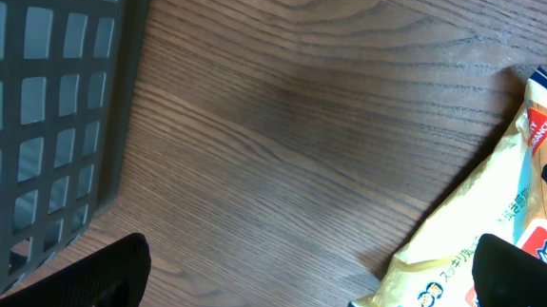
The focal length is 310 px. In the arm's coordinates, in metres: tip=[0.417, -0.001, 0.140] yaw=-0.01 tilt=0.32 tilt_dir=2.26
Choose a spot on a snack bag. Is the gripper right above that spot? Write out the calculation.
Snack bag: pixel (531, 198)
Spot straight below the gripper: (344, 147)
Offset right in the picture ≈ 0.114 m
Offset up in the picture ≈ -0.016 m
Picture right, in the arm's axes = (cos(yaw), sin(yaw)) = (cos(-0.01), sin(-0.01)) = (1.000, -0.010)
Picture up, in the arm's axes = (-sin(yaw), cos(yaw)) = (0.010, 1.000)
Move = offset right × picture right + offset up × picture up = 0.114 × (1.000, -0.010) + (-0.016) × (0.010, 1.000) = (0.114, -0.017) m
New position = tip + move = (0.417, -0.001) + (0.114, -0.017) = (0.531, -0.018) m
Length of the move = √(0.114² + (-0.017)²) = 0.115 m
Lined up (within 0.02 m)? 0.115 ≥ 0.02, so no
